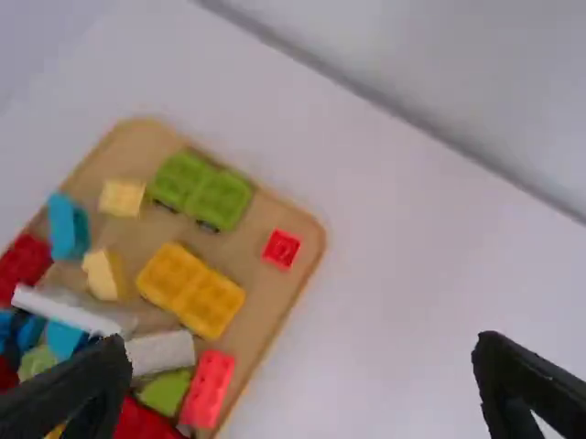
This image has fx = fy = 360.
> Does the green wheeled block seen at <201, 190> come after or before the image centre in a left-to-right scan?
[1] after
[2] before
2
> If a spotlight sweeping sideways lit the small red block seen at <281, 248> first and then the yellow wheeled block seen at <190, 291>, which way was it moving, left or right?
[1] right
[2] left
2
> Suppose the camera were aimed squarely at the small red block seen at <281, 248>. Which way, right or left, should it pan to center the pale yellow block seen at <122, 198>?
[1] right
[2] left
2
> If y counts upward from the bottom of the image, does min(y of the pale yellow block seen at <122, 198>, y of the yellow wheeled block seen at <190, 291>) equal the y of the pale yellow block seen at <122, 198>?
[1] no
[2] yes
1
